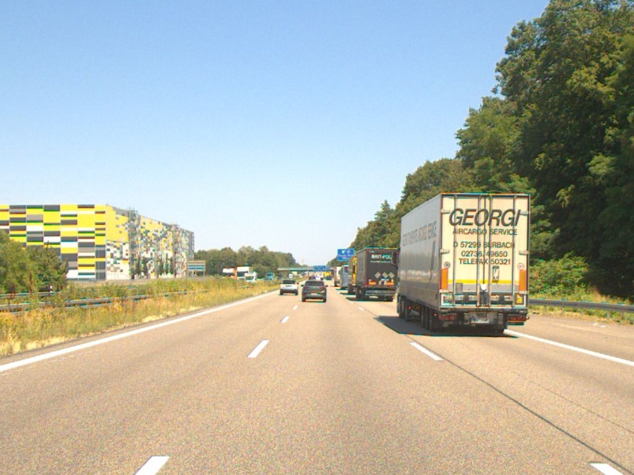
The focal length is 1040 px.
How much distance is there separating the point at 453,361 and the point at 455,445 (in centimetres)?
1034

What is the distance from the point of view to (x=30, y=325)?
2528 cm

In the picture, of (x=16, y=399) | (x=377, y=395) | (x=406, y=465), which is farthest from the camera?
(x=377, y=395)

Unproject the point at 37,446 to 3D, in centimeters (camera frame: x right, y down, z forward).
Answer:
(-248, 178, 927)

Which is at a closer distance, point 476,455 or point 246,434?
point 476,455

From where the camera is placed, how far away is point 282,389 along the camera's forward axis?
14.4 meters

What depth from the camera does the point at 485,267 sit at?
28.9 meters

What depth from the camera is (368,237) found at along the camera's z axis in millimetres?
79877

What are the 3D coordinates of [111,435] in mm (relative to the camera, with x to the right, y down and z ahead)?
(-1977, 1821, 10032)

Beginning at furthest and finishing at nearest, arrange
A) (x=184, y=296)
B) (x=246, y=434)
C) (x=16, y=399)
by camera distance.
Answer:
(x=184, y=296)
(x=16, y=399)
(x=246, y=434)

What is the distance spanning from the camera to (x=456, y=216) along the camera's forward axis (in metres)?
28.9

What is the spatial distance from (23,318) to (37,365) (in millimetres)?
8974

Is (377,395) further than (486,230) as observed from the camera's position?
No

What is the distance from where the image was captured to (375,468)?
330 inches

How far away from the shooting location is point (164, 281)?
179 feet

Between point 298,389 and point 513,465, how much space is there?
6168 mm

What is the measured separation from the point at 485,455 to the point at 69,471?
11.5ft

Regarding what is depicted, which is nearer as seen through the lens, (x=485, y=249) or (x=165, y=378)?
(x=165, y=378)

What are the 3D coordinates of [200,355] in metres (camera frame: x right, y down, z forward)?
(-2.33, 2.24, 20.73)

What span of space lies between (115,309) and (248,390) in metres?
22.1

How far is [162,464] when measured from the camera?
331 inches

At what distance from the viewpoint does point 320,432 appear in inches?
404

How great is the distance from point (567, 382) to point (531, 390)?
1.40m
